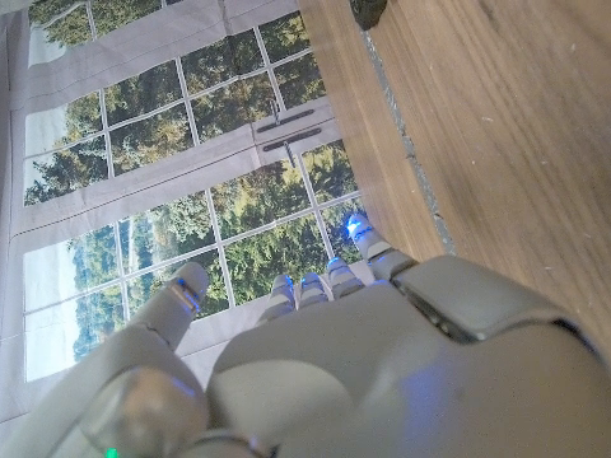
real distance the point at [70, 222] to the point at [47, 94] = 341 millimeters
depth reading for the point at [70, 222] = 581 millimeters
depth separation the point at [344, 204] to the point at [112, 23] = 180 millimeters
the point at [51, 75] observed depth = 708 millimeters
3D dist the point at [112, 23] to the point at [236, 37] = 342 millimeters
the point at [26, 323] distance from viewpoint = 523 millimeters
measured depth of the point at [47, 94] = 690 millimeters
